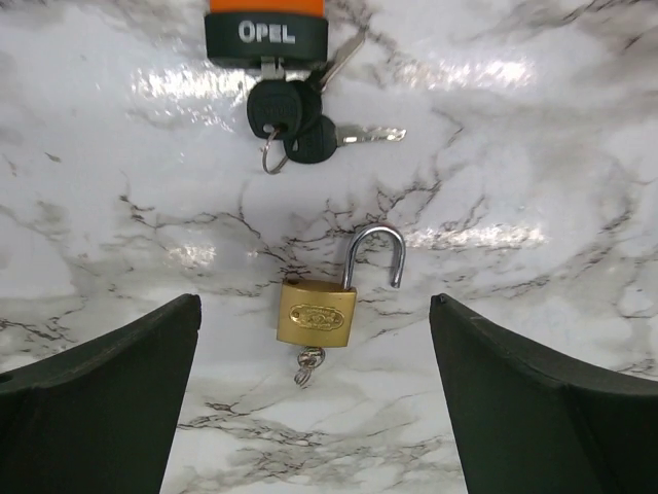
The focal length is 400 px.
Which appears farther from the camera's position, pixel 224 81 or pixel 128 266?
pixel 128 266

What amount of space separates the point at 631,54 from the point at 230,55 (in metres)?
0.177

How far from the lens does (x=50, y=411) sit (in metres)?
0.071

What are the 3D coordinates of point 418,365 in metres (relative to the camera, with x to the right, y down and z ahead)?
(0.049, 0.064, 0.226)

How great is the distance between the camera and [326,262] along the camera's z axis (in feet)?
0.662

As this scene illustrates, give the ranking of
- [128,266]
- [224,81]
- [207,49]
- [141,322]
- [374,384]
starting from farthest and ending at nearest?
[374,384] → [128,266] → [224,81] → [207,49] → [141,322]

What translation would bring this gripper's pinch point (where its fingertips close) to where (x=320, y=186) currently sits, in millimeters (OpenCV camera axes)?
(1, -49, 40)

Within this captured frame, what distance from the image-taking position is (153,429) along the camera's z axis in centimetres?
11.0

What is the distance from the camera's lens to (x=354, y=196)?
0.192 m

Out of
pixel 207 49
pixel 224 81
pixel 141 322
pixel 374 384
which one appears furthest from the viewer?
pixel 374 384

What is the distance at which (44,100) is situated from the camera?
6.65 inches

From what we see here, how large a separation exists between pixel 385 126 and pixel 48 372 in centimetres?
15.4

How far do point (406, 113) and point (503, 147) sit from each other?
50 mm

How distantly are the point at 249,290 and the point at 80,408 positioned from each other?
12.6 cm

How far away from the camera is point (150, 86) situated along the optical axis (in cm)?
17.0

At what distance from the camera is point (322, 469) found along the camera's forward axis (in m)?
0.245

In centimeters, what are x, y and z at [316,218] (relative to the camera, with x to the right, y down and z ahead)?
(-0.8, -1.6, 19.4)

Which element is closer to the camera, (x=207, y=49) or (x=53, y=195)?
(x=207, y=49)

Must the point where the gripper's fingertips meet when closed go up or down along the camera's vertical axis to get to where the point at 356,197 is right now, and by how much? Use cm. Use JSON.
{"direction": "up", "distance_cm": 4.5}

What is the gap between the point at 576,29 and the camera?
0.576 feet

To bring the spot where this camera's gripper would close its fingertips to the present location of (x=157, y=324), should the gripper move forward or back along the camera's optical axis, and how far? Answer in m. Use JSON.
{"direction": "back", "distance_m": 0.036}

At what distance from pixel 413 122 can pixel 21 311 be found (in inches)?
8.35

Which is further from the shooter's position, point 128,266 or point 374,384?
point 374,384

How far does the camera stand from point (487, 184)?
19.5cm

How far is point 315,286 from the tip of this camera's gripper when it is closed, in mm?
50

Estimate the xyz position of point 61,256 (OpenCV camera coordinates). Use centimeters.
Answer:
(-13.0, 0.2, 19.1)

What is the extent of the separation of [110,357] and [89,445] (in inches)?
0.70
